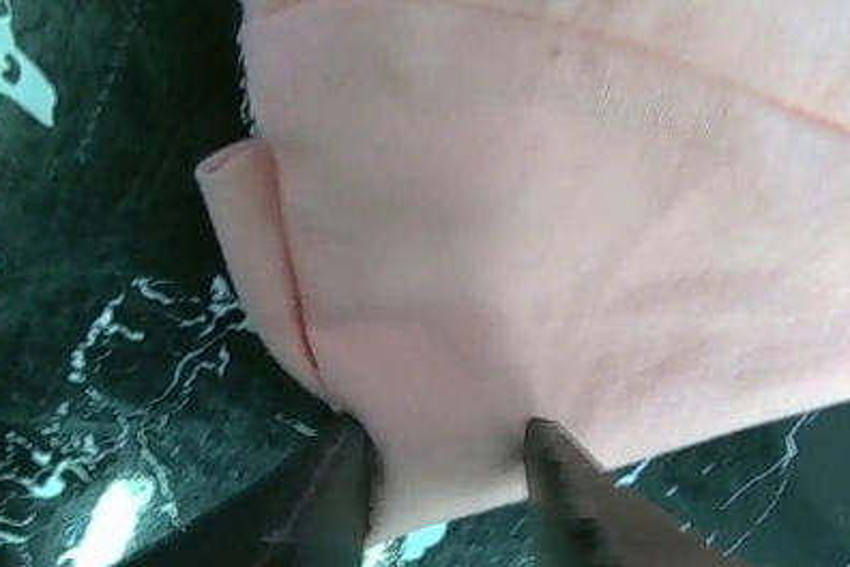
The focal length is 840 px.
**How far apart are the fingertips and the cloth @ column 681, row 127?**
6.6 cm

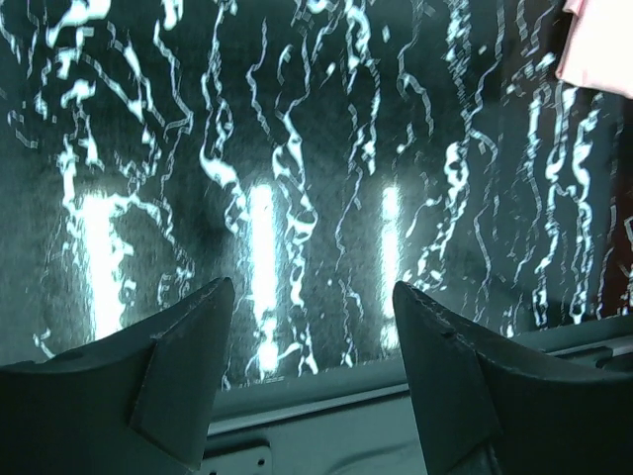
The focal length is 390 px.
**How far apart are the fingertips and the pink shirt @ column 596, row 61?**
40.5 cm

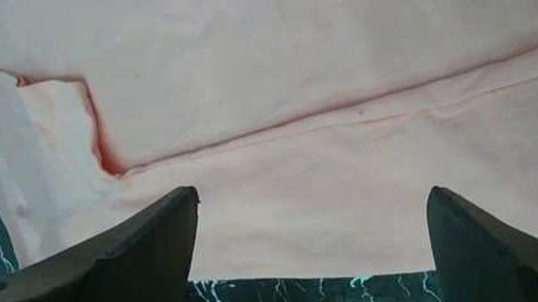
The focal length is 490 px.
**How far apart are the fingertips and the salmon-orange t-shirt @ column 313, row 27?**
17.3 cm

